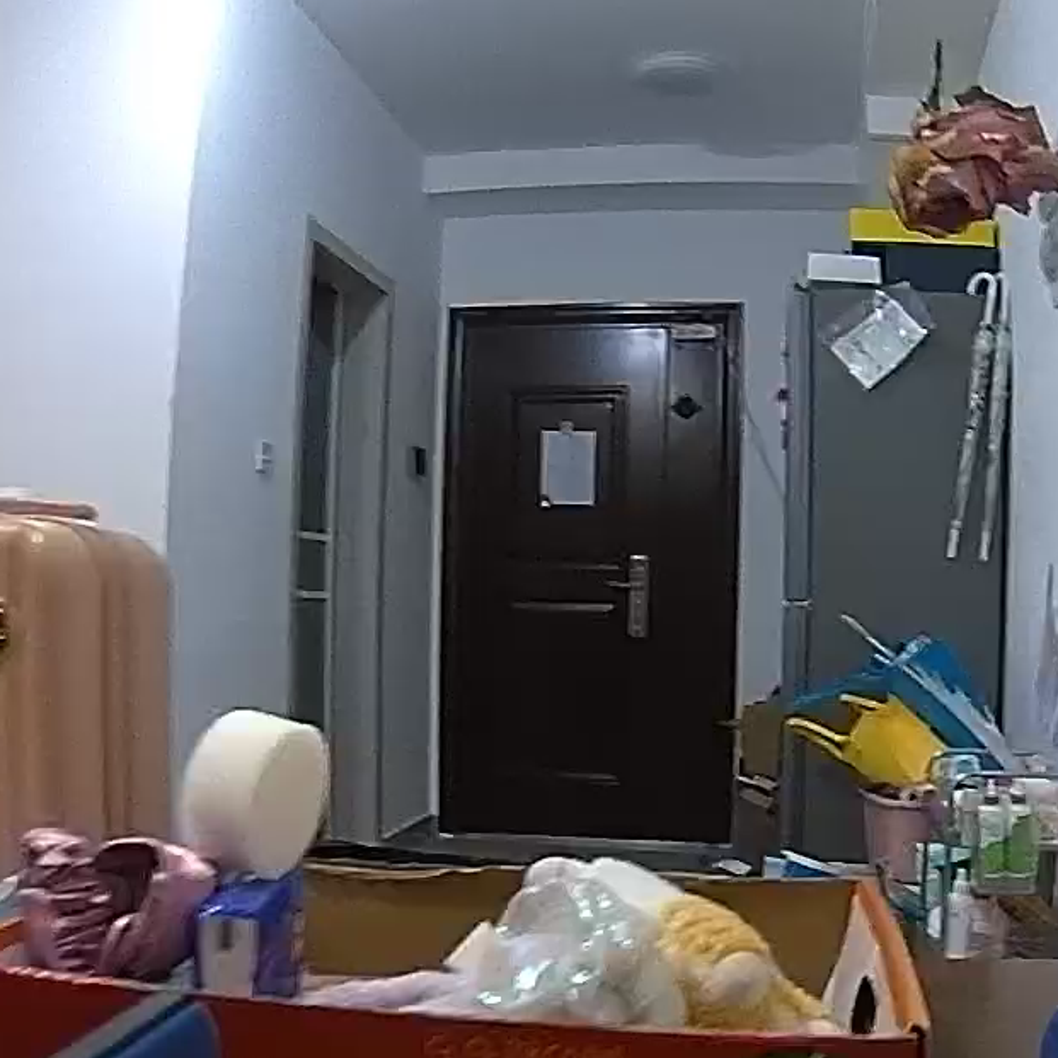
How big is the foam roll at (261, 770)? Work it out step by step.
Actual span: about 5.9 cm
Opposite edges: (231, 867), (278, 717)
Span in the image = sqrt((278 - 231)^2 + (867 - 717)^2) = 157 px
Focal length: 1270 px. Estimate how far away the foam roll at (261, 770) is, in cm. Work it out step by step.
Distance = focal length * actual span / span in the image = 1270 * 5.9 / 157 = 47.7 cm
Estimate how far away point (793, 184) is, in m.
4.558
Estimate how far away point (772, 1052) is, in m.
0.359
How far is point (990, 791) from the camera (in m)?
2.090
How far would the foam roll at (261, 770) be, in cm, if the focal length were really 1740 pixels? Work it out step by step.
Distance = focal length * actual span / span in the image = 1740 * 5.9 / 157 = 65.4 cm
